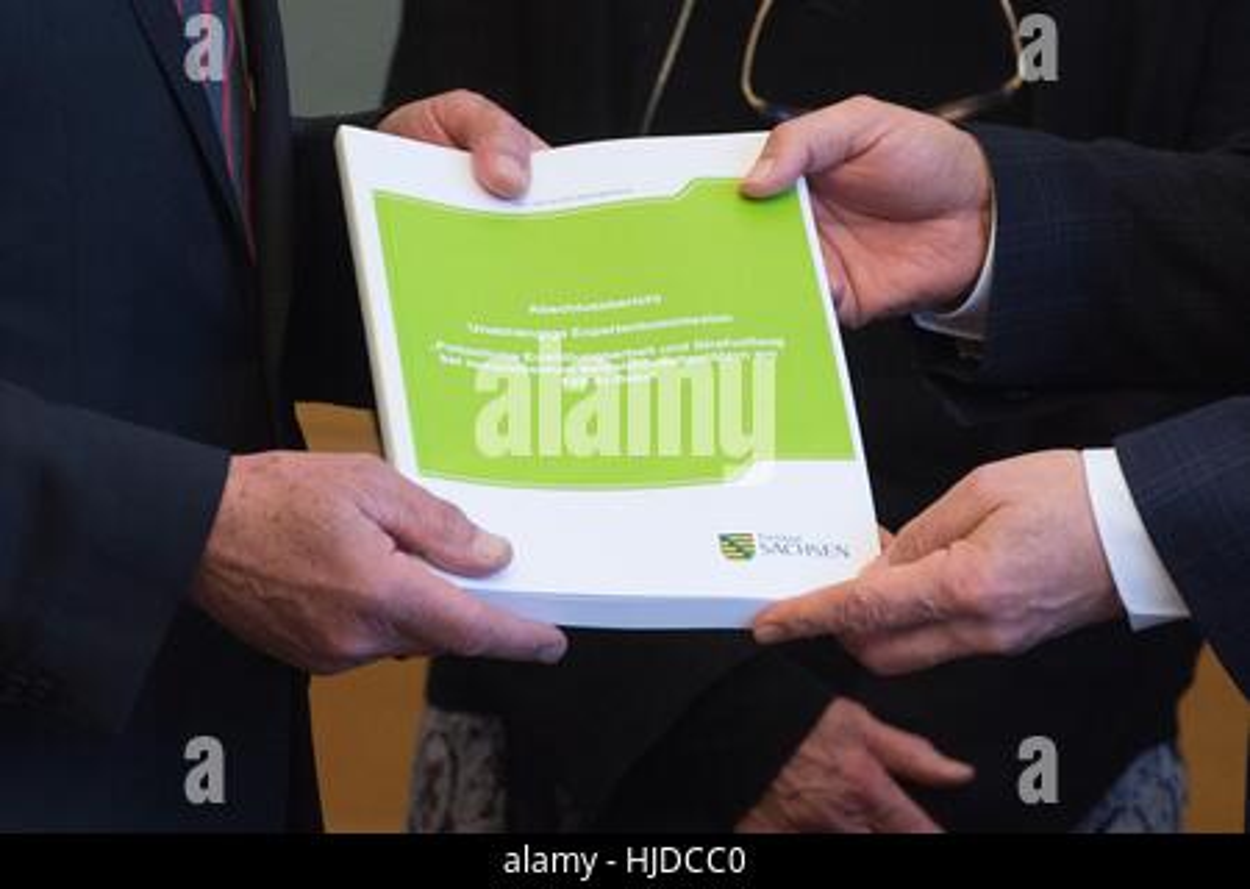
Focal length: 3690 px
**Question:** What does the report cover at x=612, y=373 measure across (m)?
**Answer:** 0.23

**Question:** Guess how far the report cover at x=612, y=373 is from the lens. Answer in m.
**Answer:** 1.65

